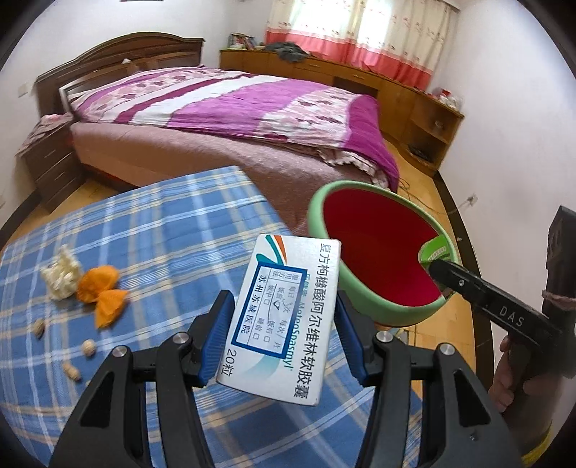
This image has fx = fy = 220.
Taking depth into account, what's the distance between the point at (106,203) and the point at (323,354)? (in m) 0.390
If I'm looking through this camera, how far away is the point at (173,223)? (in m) 0.280
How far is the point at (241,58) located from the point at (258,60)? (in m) 0.283
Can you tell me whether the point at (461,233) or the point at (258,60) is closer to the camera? point at (461,233)
